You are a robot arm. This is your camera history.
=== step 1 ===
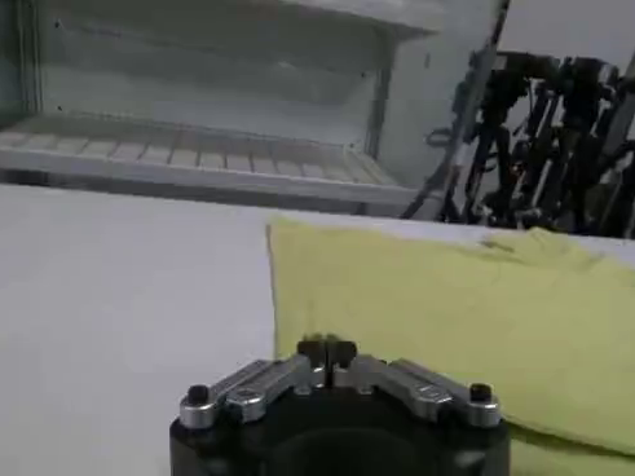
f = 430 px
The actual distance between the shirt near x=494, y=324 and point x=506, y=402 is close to 0.10 m.
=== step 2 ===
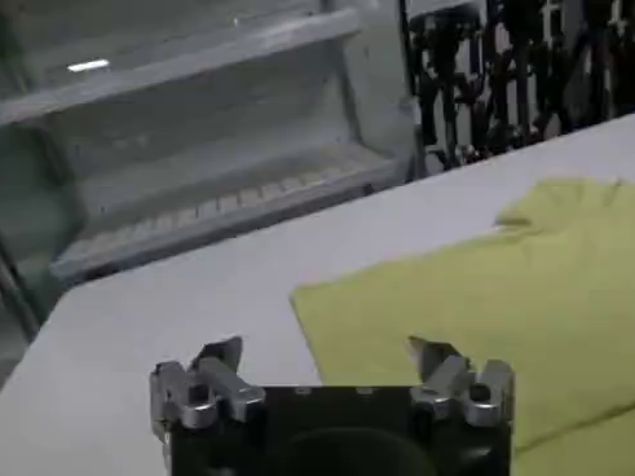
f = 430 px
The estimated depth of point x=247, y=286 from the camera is 0.55 m.
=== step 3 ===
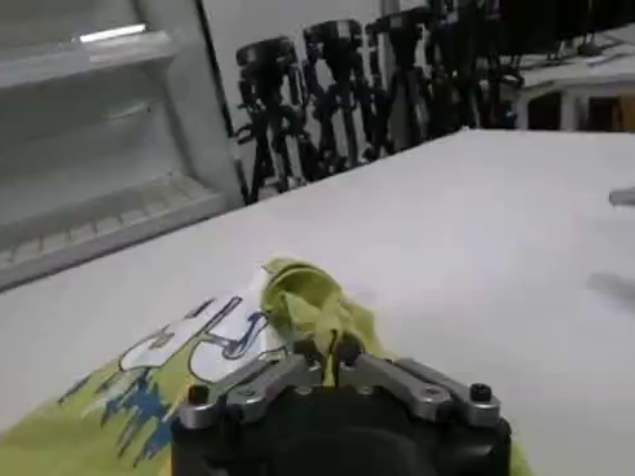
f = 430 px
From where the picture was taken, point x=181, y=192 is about 1.14 m away.
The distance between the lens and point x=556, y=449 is 0.22 m.
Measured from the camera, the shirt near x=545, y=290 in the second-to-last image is 0.41 m away.
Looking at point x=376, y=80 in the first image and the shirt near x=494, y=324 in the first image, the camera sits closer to the shirt near x=494, y=324 in the first image.
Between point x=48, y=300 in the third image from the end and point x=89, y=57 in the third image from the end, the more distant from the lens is point x=89, y=57 in the third image from the end.
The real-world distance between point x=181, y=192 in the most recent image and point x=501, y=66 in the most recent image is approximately 1.14 m.
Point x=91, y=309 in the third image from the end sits 0.29 m from the camera.
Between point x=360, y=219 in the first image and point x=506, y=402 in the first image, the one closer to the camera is point x=506, y=402 in the first image.
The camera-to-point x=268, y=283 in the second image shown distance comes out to 0.54 m.
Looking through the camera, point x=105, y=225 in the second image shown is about 1.20 m away.
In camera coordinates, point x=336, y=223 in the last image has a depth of 0.56 m.
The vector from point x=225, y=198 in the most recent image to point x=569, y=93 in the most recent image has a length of 1.17 m.
